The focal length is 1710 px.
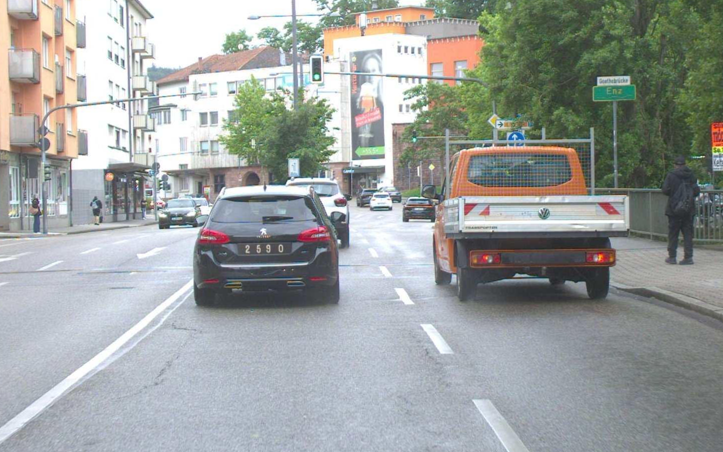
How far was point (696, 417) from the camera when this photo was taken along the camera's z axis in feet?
36.1

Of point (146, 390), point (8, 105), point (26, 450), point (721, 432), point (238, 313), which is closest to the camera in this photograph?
point (26, 450)

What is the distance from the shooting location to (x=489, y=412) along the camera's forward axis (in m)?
11.1

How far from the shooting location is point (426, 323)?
17.9 meters

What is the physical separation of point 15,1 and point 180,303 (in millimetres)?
55608

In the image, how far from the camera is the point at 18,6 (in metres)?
74.6

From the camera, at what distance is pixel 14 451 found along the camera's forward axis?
9.65 metres

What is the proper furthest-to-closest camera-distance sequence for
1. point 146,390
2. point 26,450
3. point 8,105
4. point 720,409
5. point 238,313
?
point 8,105 > point 238,313 > point 146,390 > point 720,409 > point 26,450

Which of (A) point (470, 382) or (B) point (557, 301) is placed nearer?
(A) point (470, 382)

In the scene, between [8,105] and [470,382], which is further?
[8,105]

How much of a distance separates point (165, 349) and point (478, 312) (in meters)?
4.49

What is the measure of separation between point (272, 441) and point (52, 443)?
1.28 metres

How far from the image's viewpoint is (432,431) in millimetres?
10367

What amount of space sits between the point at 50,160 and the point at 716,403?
69171 mm

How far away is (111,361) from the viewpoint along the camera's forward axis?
14552 millimetres

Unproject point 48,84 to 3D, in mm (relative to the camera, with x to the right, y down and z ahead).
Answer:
(-14457, -6509, 78901)

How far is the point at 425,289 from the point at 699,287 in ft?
12.6

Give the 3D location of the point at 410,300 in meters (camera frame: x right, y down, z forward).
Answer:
(0.60, 0.91, 21.11)

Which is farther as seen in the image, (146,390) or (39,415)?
(146,390)

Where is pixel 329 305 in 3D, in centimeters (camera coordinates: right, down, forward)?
(-38, 92, 2011)

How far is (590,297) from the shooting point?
68.2 feet

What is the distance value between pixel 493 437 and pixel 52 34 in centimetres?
7101

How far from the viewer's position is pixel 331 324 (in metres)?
17.7
